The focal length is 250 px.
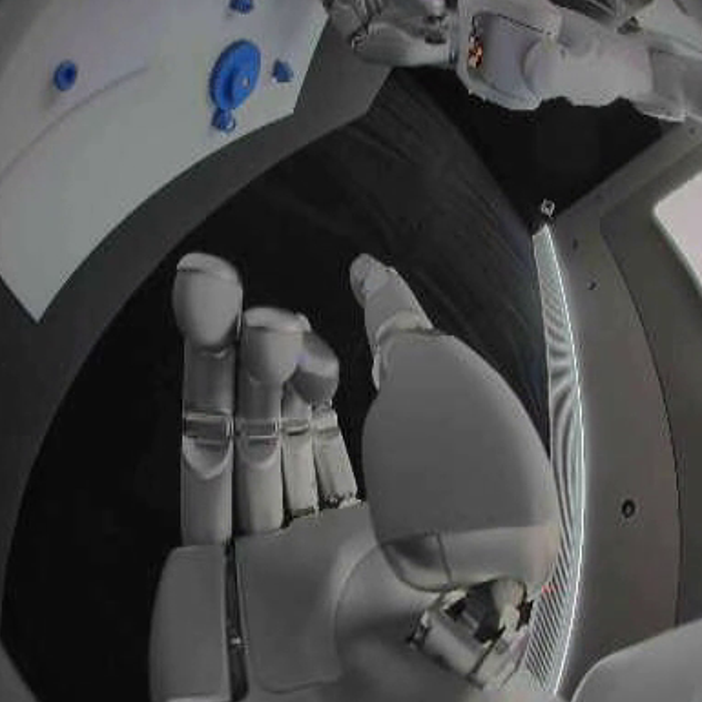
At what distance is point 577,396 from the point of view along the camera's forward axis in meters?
1.18

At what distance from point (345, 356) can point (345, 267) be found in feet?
0.83

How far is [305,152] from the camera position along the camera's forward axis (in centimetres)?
86.2

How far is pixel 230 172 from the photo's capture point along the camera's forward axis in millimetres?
290

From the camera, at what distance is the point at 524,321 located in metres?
1.40

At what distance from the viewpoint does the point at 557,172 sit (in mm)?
1759

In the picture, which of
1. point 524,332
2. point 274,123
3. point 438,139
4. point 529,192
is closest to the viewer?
point 274,123

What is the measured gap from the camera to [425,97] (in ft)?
6.38

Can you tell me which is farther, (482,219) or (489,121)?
(489,121)

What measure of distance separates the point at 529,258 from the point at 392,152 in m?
1.68

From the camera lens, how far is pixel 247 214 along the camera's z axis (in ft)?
2.20

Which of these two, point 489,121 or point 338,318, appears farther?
point 489,121

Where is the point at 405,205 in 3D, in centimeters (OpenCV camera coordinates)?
(25.7, -56.1, 107.6)

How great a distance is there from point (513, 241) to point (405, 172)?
50.11 inches

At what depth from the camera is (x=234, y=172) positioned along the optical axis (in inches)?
11.78

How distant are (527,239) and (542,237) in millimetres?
252

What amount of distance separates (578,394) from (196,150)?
1.96m

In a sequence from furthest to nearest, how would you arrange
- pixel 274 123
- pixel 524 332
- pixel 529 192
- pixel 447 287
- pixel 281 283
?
pixel 529 192 > pixel 524 332 > pixel 447 287 > pixel 281 283 > pixel 274 123

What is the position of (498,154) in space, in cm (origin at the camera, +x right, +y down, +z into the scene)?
(156.5, -171.9, 202.6)

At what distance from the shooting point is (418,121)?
157.8 centimetres

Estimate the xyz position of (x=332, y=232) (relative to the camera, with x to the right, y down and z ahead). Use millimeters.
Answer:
(-64, -329, 810)

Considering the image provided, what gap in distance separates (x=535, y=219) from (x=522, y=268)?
1.13 meters

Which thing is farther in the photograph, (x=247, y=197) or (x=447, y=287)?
(x=447, y=287)
